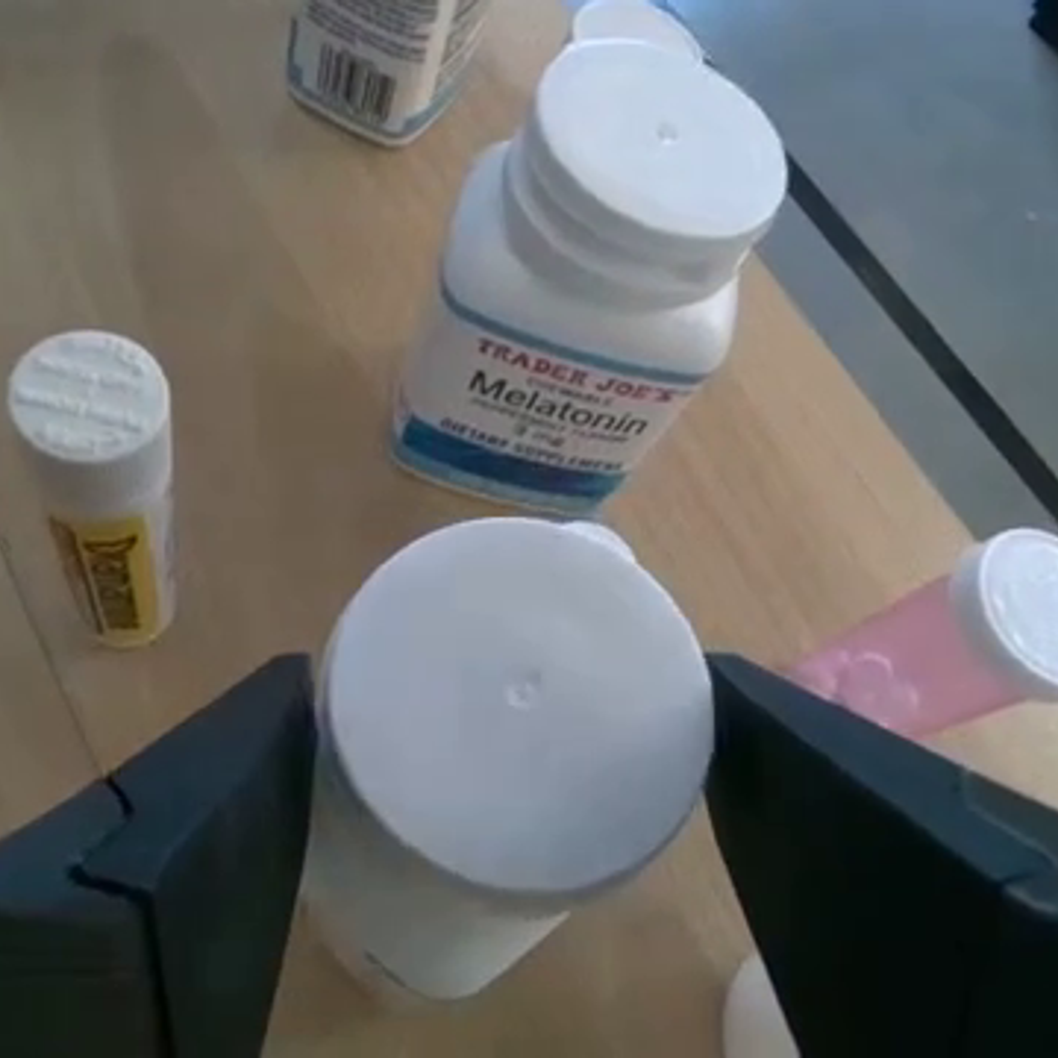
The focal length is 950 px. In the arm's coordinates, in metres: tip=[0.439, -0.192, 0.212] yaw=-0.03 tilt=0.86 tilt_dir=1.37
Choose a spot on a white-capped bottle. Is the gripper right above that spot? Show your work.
White-capped bottle: at (515, 733)
Going straight down, the gripper lands at: (519, 692)
Offset right in the image ≈ -0.006 m
Offset up in the image ≈ -0.010 m
Image right, in the arm's axes = (cos(yaw), sin(yaw)) = (cos(-0.03), sin(-0.03)) = (1.000, -0.030)
Image up, in the arm's axes = (-sin(yaw), cos(yaw)) = (0.030, 1.000)
Move = offset right * image right + offset up * image up = -0.006 * (1.000, -0.030) + (-0.010) * (0.030, 1.000) = (-0.006, -0.010) m
New position = tip + move = (0.439, -0.192) + (-0.006, -0.010) = (0.433, -0.202) m
Distance to move = sqrt((-0.006)^2 + (-0.010)^2) = 0.012 m
Lined up (within 0.02 m)? 0.012 < 0.02, so yes
